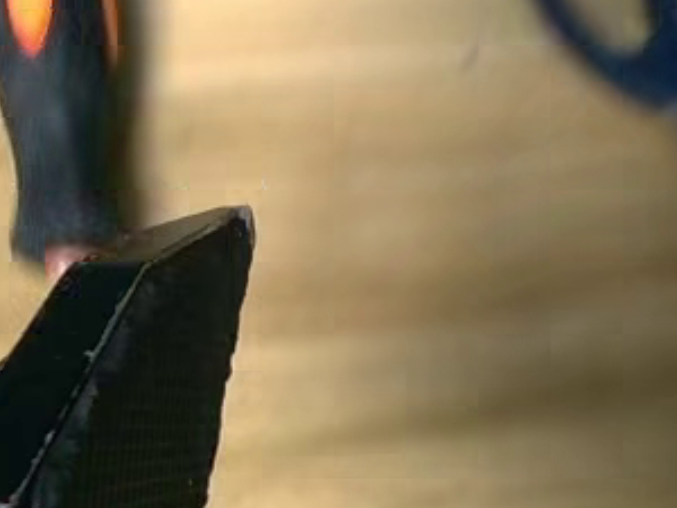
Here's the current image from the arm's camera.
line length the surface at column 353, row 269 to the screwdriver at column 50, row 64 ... 77 mm
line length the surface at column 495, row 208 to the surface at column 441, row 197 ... 12 mm
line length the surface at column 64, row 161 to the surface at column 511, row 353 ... 99 mm
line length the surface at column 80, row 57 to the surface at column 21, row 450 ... 145 mm
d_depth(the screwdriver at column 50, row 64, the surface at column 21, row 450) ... 128 mm
